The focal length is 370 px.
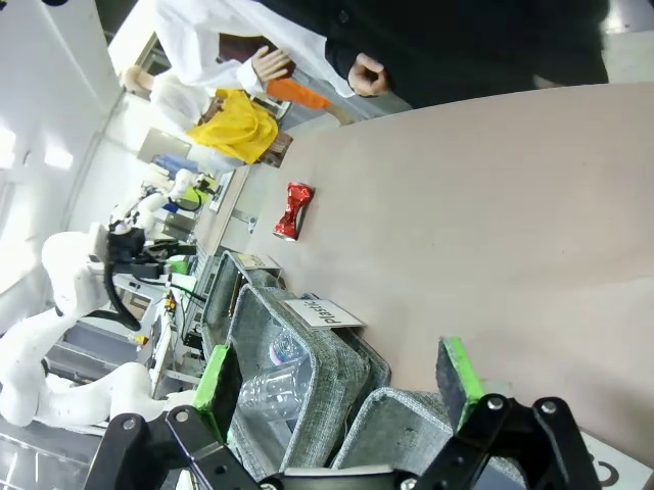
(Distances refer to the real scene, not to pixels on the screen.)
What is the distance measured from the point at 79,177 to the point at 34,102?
245.0cm

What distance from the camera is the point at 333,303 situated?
22.26 inches

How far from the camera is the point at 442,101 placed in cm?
53.3

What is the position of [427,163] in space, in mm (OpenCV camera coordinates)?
(136, -121, 486)

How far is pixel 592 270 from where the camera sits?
0.814 ft

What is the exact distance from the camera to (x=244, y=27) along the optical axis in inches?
34.20

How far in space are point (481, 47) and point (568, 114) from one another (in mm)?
166

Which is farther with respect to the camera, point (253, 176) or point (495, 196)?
point (253, 176)

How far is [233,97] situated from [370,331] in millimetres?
2255

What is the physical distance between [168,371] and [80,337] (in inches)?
134.04

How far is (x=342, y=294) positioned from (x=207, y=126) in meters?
2.010

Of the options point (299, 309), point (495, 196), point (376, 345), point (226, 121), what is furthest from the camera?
point (226, 121)

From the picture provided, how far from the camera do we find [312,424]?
0.370 metres

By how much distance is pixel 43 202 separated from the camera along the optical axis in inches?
128.54

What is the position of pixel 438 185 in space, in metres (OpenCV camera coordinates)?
(0.140, -0.085, 0.451)

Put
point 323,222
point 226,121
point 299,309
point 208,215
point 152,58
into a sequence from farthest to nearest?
point 152,58 → point 208,215 → point 226,121 → point 323,222 → point 299,309

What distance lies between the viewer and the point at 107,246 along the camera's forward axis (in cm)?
63.5

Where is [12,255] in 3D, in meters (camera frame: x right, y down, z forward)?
(-3.151, 0.034, 2.749)

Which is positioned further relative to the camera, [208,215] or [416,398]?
[208,215]

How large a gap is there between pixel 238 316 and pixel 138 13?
555.3 cm

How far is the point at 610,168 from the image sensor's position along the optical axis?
253 millimetres

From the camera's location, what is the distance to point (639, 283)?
208 mm

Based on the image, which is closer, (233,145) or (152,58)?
(233,145)
